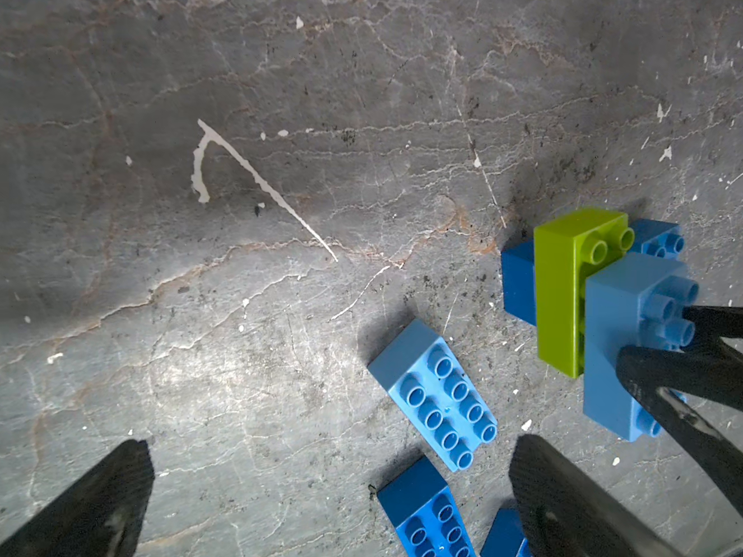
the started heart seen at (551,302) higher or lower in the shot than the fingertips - higher
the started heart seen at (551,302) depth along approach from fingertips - 75 millimetres
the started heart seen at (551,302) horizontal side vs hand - right
